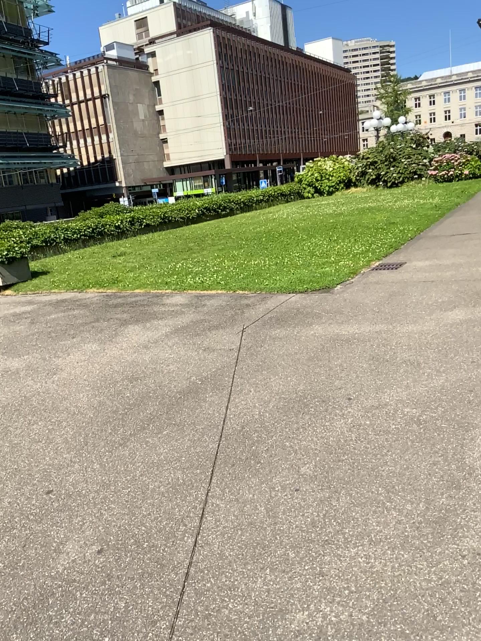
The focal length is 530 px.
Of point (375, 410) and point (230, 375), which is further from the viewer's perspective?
point (230, 375)

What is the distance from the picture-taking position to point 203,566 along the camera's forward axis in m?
2.05

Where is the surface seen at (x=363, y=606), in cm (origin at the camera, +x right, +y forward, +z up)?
(41, 176, -97)

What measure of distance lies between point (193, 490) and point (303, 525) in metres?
0.60

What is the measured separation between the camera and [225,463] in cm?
275

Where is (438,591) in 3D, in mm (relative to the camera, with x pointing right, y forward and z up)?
(669, 1788, -933)

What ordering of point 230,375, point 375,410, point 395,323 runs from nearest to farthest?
1. point 375,410
2. point 230,375
3. point 395,323

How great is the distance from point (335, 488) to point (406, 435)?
1.91 ft

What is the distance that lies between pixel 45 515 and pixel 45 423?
1.09 m

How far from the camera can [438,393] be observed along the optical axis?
321 centimetres

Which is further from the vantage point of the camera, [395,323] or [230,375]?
[395,323]

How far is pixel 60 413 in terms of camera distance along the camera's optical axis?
3664 millimetres

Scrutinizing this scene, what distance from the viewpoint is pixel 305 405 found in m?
3.30

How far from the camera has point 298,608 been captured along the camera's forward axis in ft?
5.86

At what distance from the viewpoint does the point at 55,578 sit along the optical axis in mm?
2109

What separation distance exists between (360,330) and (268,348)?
85cm

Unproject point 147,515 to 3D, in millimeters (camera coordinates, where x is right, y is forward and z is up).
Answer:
(-415, 2410, -917)

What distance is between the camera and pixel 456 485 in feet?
7.59

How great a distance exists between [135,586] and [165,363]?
252 centimetres

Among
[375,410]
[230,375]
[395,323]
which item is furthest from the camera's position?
[395,323]

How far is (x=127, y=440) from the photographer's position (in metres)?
3.15

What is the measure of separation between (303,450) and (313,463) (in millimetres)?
137
